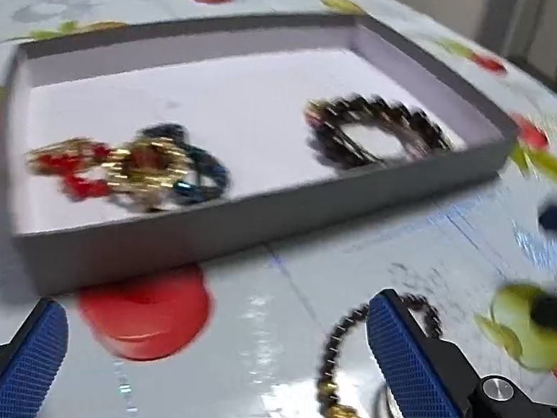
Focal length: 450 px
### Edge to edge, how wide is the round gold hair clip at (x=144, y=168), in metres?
approximately 0.039 metres

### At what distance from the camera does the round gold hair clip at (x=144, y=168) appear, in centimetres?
approximately 22.3 centimetres

